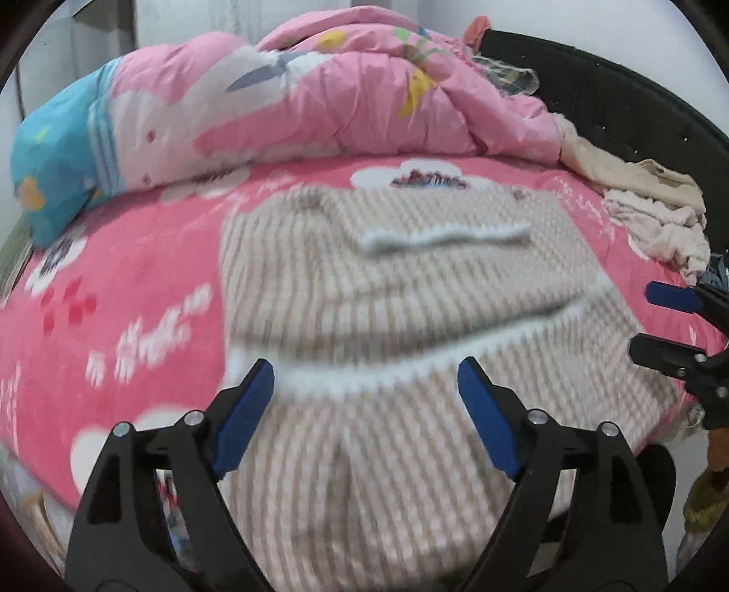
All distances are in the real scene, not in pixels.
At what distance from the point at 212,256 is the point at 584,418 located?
419mm

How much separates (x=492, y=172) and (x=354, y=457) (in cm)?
50.2

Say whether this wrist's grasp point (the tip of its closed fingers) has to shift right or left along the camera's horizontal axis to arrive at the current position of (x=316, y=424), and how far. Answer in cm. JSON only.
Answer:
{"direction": "left", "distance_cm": 3.3}

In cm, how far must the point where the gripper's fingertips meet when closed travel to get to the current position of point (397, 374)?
7.0

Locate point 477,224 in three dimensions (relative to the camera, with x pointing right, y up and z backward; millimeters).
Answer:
(120, 72, -282)

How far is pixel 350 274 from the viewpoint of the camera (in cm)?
23.8

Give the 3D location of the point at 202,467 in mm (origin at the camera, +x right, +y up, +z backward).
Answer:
(-41, -44, -51)

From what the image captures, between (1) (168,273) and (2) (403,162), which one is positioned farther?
(2) (403,162)

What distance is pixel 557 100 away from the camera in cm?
70.6

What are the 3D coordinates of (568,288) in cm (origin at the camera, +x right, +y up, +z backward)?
(20.0, 0.2, -22.6)

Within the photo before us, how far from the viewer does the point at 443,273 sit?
23.9 centimetres

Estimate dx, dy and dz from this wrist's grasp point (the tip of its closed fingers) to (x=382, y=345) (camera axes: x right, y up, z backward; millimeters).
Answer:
(12, -5, -75)

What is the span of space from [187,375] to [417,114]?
0.50 metres

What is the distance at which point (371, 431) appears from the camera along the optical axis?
0.17 metres

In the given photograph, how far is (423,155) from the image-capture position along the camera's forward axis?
1.584 ft

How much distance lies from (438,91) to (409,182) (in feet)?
0.69

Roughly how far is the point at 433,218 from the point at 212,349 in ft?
0.82

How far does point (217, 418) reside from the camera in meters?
0.07

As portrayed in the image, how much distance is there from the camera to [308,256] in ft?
0.80

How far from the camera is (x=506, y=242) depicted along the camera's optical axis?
0.29 m

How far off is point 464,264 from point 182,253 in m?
0.33

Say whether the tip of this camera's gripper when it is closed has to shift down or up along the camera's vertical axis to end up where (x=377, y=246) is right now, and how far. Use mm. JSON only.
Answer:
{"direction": "up", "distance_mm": 75}

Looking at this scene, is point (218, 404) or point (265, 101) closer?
point (218, 404)

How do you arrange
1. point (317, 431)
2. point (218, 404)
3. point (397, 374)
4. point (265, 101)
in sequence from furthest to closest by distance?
point (265, 101)
point (397, 374)
point (317, 431)
point (218, 404)

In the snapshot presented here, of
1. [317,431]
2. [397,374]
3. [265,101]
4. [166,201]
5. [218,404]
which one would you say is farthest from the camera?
[166,201]

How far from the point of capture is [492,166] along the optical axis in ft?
1.54

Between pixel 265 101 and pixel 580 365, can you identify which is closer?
pixel 580 365
